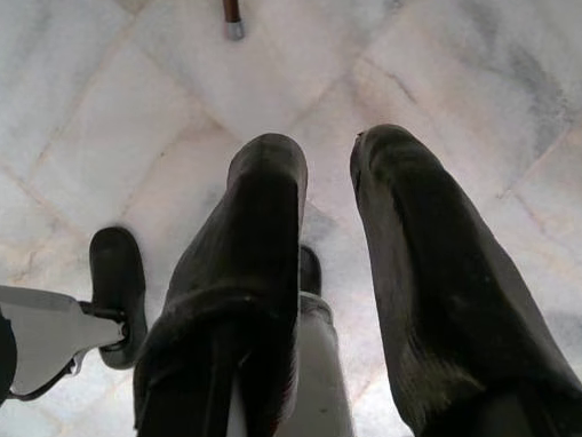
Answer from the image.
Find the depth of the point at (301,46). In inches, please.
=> 25.3 in
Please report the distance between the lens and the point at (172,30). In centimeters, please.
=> 65.0 cm
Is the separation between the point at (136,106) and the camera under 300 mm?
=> no
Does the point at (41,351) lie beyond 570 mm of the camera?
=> no
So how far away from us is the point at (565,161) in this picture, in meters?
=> 0.633 m
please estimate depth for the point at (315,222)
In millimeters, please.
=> 662 mm
